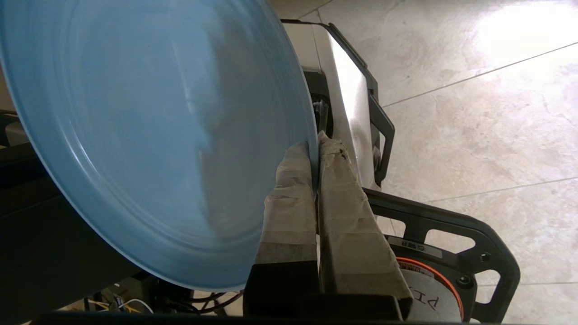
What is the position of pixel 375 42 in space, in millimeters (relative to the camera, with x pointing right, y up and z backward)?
(230, 335, -796)

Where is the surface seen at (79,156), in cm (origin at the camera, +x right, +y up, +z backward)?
(-14.6, 0.5, -19.8)

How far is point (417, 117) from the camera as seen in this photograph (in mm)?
829

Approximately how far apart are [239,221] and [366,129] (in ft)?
1.762

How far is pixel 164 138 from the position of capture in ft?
0.664

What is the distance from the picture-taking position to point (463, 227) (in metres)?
0.221

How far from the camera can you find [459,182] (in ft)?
2.791

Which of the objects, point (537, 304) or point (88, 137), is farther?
point (537, 304)

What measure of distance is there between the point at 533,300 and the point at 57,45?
4.125 feet

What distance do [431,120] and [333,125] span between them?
12.54 inches

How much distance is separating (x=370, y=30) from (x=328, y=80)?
26.4 centimetres

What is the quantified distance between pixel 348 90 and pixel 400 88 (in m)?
0.259

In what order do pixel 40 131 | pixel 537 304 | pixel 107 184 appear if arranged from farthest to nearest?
pixel 537 304, pixel 107 184, pixel 40 131

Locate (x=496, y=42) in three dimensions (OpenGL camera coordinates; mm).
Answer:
(492, 292, -691)

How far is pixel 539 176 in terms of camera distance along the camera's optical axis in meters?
0.764

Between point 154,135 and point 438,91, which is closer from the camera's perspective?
point 154,135

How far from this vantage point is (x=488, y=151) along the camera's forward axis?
2.589 feet

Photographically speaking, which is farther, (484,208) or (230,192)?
(484,208)

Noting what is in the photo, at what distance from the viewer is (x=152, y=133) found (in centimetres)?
20.3

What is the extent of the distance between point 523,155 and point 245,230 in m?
0.860

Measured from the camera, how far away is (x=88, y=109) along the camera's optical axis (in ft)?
0.628

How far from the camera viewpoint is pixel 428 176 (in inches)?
34.64

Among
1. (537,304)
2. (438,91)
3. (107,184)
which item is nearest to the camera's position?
(107,184)
